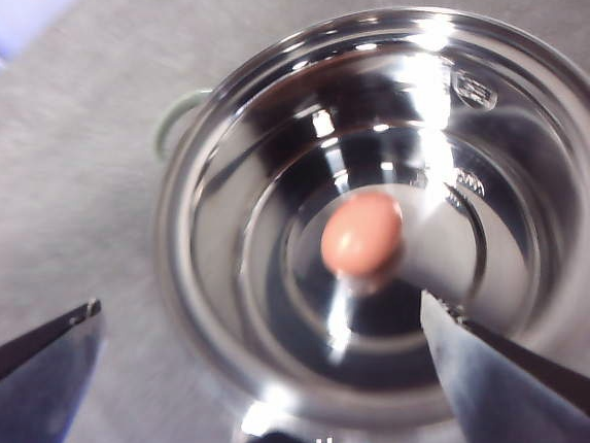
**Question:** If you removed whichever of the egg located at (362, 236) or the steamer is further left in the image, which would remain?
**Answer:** the egg

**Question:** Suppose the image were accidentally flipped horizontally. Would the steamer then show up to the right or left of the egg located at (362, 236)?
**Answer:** right

